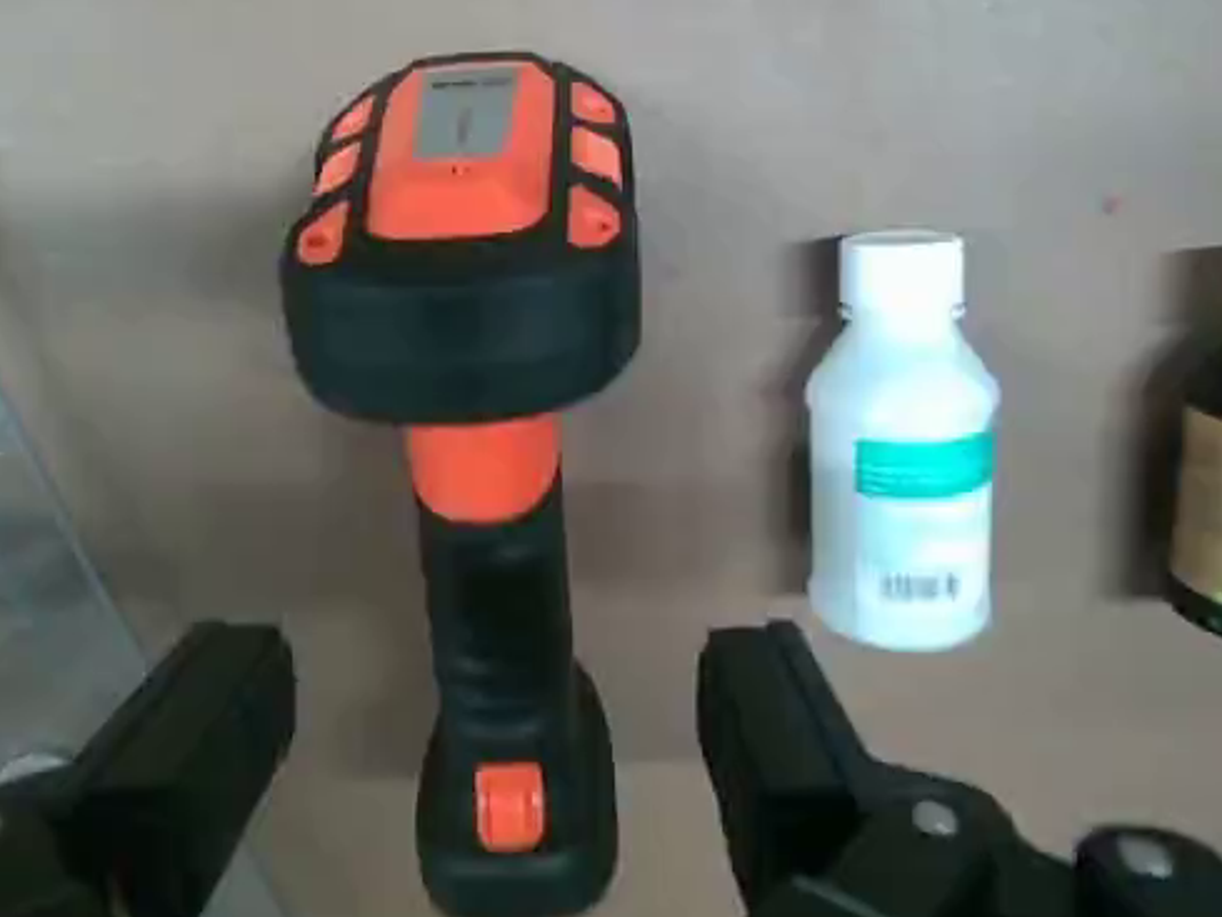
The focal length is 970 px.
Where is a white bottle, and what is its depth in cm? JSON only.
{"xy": [905, 401], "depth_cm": 22.5}
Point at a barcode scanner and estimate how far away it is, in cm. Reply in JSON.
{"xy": [461, 271], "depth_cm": 16.3}
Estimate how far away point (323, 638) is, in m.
0.281
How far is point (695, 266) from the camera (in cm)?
25.6
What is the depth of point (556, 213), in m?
0.176
